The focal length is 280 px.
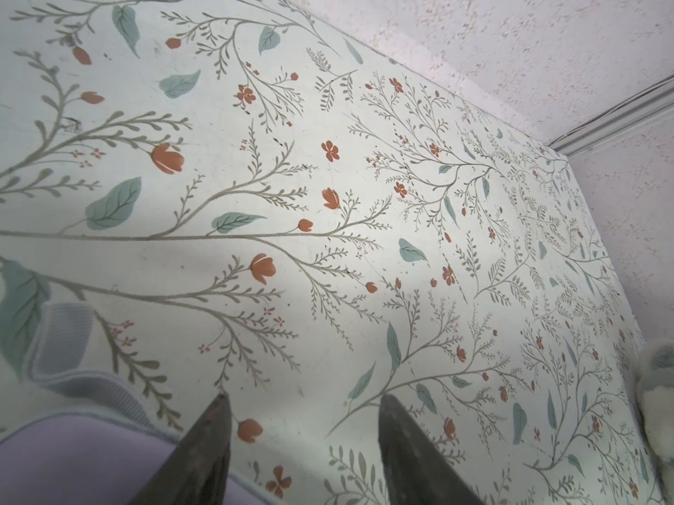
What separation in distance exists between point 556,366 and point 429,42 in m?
0.364

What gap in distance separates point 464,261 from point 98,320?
0.262 meters

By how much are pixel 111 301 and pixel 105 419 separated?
4.1 centimetres

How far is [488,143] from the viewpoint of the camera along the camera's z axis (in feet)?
1.235

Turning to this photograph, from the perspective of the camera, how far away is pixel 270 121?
0.183 meters

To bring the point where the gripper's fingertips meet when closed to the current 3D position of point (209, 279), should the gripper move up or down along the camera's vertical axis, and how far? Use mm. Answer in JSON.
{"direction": "up", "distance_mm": 37}

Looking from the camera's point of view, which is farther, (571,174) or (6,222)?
(571,174)

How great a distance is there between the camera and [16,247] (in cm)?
9.6

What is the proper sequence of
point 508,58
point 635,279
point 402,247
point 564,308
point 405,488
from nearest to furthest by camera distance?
point 405,488, point 402,247, point 564,308, point 508,58, point 635,279

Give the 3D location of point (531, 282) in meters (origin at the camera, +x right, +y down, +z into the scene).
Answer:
(0.212, 0.030, 0.332)

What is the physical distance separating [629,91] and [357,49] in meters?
0.544

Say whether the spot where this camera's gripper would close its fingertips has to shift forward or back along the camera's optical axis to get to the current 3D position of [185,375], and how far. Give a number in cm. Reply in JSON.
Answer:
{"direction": "forward", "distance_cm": 1.9}

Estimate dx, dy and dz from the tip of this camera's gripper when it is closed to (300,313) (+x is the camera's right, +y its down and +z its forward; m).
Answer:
(-0.013, -0.018, 0.058)

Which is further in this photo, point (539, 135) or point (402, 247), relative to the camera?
point (539, 135)

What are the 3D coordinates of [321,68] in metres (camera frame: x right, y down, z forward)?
(-0.014, -0.141, 0.230)

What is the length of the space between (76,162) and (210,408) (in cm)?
11.6

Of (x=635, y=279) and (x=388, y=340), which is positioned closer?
(x=388, y=340)

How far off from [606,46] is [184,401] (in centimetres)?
62.8

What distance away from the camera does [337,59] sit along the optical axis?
0.806 feet

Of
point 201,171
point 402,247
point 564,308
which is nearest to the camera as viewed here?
point 201,171

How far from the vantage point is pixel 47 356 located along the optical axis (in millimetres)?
92

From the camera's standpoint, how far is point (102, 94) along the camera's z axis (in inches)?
5.05

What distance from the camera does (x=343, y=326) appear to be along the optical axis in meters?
0.167

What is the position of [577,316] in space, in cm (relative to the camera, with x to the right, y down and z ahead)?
(29.1, 7.3, 37.4)

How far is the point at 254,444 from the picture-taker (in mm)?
121

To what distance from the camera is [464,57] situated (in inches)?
15.08

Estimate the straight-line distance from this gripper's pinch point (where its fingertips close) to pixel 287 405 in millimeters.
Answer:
46
